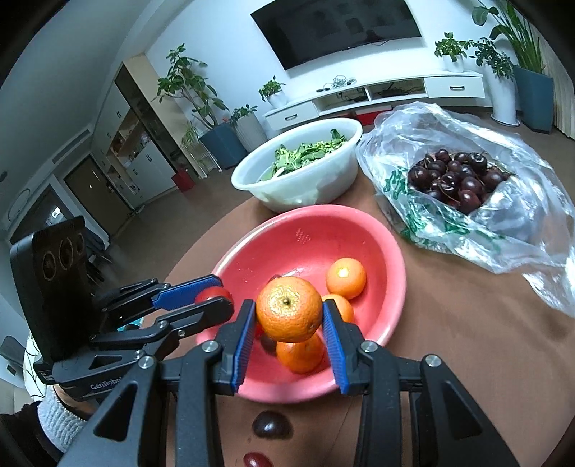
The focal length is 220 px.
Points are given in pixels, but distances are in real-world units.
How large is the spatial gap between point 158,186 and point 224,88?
2394 mm

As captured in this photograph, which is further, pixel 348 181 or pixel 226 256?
pixel 348 181

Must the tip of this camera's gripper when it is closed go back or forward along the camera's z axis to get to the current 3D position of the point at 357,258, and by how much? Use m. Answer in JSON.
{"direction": "forward", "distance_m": 0.088}

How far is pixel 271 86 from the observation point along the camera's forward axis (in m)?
1.625

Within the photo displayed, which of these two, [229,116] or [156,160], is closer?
[229,116]

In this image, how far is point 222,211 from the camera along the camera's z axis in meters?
1.788

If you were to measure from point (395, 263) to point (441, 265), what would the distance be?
0.270ft

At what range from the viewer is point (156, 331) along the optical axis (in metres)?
0.107

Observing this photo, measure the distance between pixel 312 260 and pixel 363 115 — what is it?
1891 millimetres

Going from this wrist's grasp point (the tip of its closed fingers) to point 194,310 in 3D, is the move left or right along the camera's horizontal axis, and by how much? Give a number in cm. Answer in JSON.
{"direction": "left", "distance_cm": 6.3}

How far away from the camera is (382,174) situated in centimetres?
21.9

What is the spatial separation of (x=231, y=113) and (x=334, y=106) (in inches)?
45.43

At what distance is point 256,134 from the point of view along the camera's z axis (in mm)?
2105

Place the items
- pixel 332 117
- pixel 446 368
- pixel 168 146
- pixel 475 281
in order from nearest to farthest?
pixel 446 368, pixel 475 281, pixel 332 117, pixel 168 146

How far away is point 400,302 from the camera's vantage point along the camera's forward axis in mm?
127

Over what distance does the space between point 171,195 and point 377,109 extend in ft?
10.720

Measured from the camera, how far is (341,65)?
1.440 m

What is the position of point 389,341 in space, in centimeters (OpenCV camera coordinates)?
(8.6, 7.9, 16.3)

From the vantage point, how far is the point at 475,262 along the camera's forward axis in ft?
0.459

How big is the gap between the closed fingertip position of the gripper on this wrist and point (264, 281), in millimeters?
138

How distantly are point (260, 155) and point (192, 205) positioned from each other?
7.157 ft

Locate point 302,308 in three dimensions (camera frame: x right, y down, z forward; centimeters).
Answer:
(0.7, 3.0, 11.0)

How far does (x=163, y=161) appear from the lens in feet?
9.579

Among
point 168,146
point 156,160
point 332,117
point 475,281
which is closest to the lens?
point 475,281

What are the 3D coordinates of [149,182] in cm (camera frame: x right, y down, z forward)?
(-265.2, -128.7, 346.5)

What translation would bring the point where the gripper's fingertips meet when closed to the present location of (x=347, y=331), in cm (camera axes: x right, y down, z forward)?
(2.6, 0.0, -3.6)

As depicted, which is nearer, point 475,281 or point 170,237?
point 475,281
